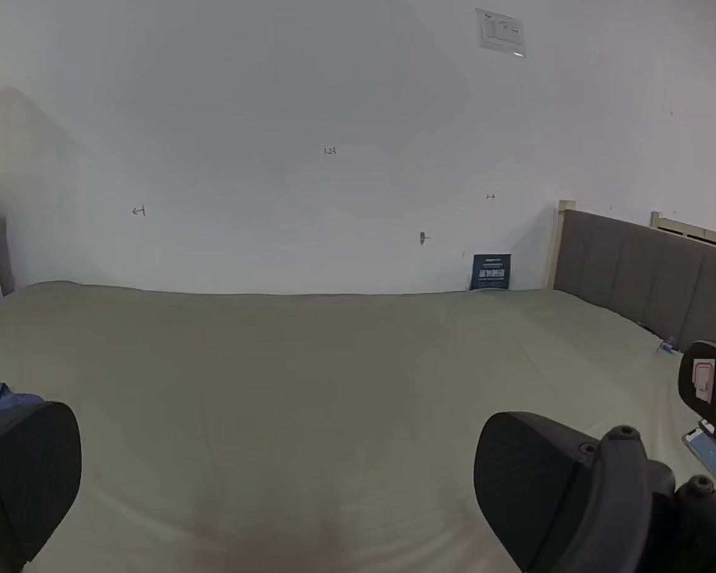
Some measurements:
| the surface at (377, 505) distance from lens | 404 millimeters |
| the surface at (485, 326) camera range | 954 millimeters |
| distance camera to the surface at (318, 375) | 686 millimeters |
